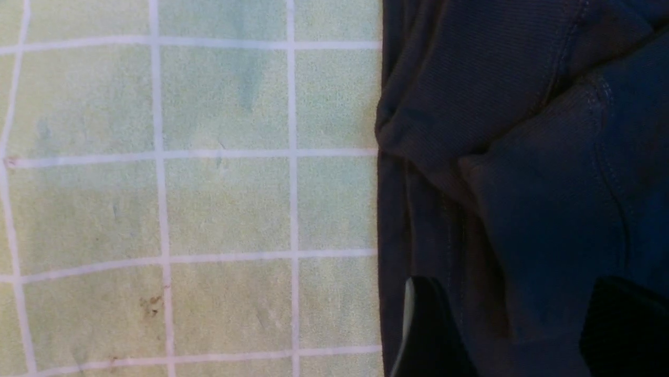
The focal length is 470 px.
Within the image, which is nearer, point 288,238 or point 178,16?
point 178,16

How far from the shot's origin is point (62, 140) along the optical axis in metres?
0.154

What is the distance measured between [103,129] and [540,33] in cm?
16.0

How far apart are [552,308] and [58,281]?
0.599 feet

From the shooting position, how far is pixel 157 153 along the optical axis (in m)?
0.167

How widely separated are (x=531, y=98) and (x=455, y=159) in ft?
0.125

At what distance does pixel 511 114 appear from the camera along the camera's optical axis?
0.181 m

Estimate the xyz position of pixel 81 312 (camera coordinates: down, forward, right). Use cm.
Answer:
(4.4, 17.0, -9.0)

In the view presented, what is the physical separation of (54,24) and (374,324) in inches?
6.09

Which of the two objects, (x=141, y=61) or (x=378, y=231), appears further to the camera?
(x=378, y=231)

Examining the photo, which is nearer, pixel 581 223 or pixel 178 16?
pixel 178 16

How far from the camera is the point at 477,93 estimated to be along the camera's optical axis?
0.177m

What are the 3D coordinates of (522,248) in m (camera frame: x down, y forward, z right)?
(0.023, 0.179, 0.071)

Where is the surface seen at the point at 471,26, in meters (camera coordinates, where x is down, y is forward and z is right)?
(-0.059, 0.174, 0.050)

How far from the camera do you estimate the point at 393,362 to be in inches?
7.46

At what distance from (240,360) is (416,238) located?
0.271ft

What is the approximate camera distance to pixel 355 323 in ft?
0.614

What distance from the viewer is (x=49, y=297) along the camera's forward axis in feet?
0.544

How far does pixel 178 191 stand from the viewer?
172mm

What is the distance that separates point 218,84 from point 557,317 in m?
0.157

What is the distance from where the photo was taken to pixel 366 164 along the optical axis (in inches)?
7.12
